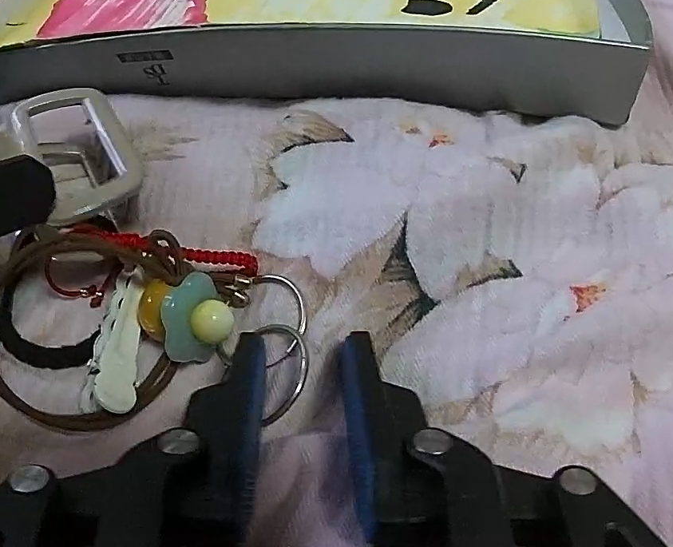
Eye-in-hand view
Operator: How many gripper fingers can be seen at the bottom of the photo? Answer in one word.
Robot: Two
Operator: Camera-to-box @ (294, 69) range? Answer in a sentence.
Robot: The z-distance from the camera to the box @ (294, 69) is 15 centimeters.
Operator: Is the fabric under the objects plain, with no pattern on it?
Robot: No, the fabric has a floral pattern.
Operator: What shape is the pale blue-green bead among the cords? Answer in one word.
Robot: Flower
